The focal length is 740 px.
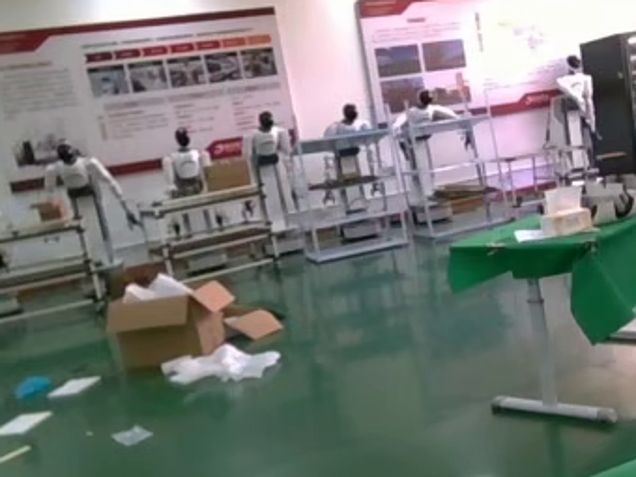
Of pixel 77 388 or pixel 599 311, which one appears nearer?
pixel 599 311

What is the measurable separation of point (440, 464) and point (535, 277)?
2.499ft

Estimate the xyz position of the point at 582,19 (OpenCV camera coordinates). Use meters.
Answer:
(3.279, -2.721, 8.852)

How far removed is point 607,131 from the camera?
874.4 cm

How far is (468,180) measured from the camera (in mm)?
8397

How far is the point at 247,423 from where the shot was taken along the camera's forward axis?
340.3 centimetres

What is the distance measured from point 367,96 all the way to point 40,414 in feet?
18.622

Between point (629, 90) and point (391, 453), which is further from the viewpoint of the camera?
point (629, 90)

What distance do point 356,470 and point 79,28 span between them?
655.8 cm

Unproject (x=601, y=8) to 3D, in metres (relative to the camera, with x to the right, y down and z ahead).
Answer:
(3.541, -2.888, 8.902)

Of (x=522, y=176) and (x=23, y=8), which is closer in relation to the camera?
(x=23, y=8)

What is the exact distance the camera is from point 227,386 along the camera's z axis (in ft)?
13.093

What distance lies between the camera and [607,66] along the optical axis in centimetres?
854.9

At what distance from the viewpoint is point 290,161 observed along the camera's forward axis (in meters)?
7.821

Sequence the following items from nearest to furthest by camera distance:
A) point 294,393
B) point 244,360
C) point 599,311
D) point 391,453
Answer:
point 599,311, point 391,453, point 294,393, point 244,360

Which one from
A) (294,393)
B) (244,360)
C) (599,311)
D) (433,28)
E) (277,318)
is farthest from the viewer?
(433,28)

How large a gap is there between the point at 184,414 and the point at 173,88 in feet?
17.029

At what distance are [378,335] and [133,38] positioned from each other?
5108 millimetres

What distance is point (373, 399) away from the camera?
11.050 feet

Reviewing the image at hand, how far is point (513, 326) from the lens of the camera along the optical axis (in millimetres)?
4014

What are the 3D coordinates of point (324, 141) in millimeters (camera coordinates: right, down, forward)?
(88, -1007, 7767)

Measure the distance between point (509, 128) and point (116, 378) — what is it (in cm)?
585.9

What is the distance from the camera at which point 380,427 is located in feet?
9.958
